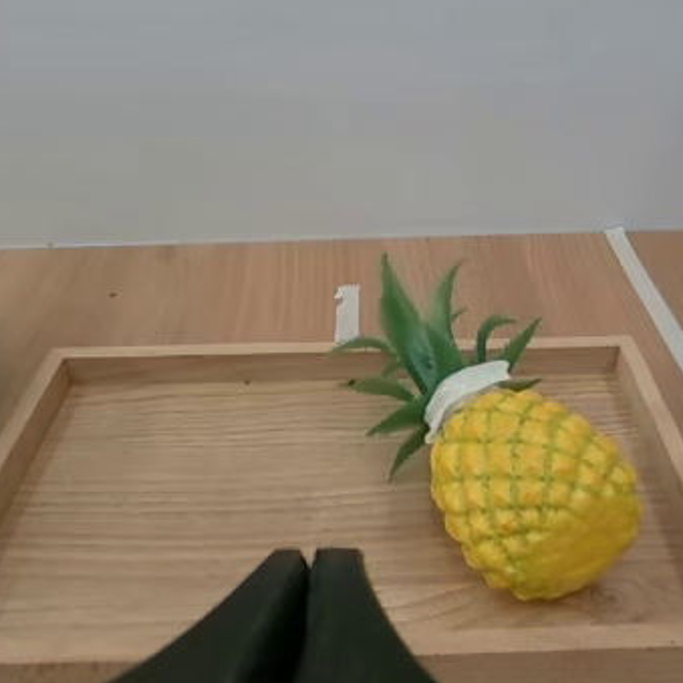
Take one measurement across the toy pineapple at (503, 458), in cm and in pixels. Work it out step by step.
True size ~ 12.9 cm
Endpoints: (381, 265), (584, 585)
Size in the image = sqrt((584 - 381)**2 + (585 - 265)**2) = 379 px
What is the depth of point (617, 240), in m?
0.476
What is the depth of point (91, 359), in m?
0.341
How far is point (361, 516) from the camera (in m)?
0.283
